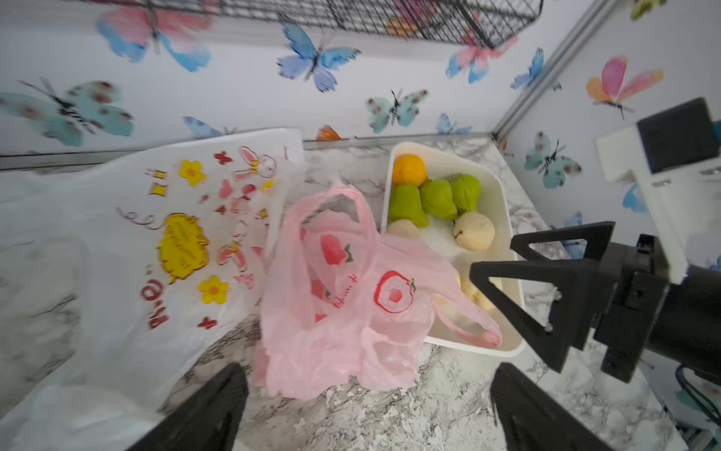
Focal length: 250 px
farther from viewpoint the spot at pixel (278, 35) vs the spot at pixel (597, 133) ... the spot at pixel (597, 133)
sensor-to-spot at pixel (372, 116) distance ... 563 millimeters
the spot at pixel (608, 144)-the spot at pixel (157, 32) closer to camera ... the spot at pixel (608, 144)
viewer distance to the spot at pixel (196, 316) ... 306 millimeters
the spot at pixel (145, 35) z distance from camera ... 331 millimeters
